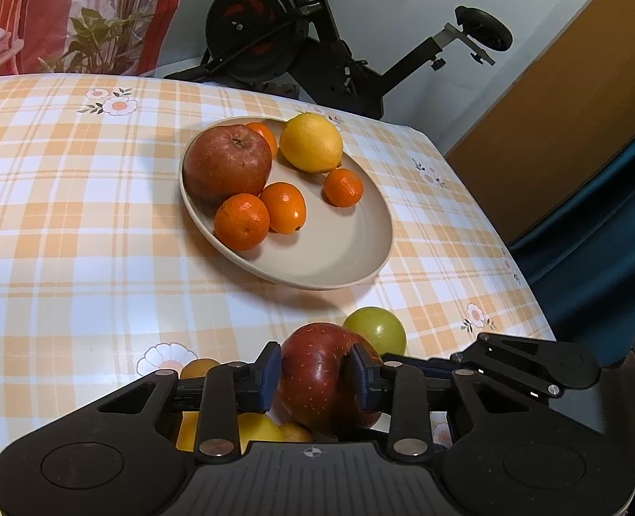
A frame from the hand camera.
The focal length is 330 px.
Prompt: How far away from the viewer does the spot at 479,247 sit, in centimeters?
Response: 42.9

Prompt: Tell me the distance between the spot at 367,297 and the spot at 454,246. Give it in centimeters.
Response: 18.5

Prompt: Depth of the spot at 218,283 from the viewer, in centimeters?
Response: 22.0

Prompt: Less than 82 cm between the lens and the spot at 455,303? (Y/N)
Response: Y.

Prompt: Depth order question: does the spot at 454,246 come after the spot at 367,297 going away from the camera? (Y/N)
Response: Y.

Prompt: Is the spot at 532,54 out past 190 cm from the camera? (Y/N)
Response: N.

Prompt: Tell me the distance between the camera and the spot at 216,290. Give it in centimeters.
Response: 21.6

